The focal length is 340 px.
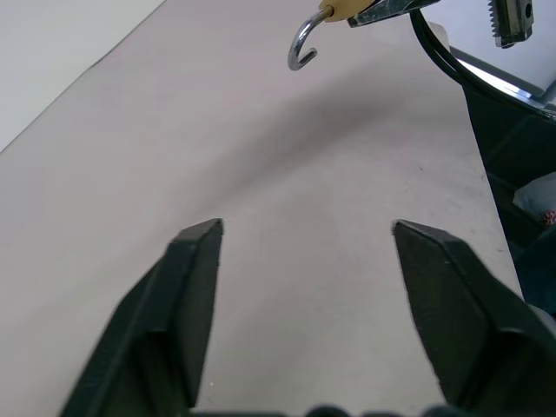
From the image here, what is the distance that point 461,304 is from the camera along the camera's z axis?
0.221 ft

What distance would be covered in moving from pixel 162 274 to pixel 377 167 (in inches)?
10.08

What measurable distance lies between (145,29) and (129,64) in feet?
0.241

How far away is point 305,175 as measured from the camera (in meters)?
0.270

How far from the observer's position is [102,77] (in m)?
0.299

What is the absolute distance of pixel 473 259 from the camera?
0.072 meters

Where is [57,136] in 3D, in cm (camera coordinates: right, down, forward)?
(-16.1, -5.4, 24.7)

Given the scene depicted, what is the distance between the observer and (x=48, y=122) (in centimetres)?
25.3

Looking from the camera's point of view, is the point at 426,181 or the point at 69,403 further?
the point at 426,181

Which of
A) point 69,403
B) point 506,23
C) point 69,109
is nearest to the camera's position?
point 69,403

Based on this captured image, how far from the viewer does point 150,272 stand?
0.235ft

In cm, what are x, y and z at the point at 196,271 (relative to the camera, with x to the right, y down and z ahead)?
(-1.8, 1.3, 7.4)

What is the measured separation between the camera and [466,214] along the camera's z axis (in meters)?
0.288

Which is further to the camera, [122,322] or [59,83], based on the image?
[59,83]

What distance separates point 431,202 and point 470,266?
0.233m

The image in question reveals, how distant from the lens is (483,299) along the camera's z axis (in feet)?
0.209

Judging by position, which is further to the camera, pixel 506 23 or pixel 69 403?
pixel 506 23

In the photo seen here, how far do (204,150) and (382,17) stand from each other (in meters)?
0.163

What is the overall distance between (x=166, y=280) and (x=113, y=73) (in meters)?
0.302

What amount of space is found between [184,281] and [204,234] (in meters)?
0.018

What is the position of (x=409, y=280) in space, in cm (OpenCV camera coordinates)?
(3.6, 1.9, 9.2)

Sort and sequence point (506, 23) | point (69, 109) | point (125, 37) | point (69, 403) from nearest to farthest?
point (69, 403) < point (506, 23) < point (69, 109) < point (125, 37)

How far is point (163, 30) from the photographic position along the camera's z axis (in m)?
0.368
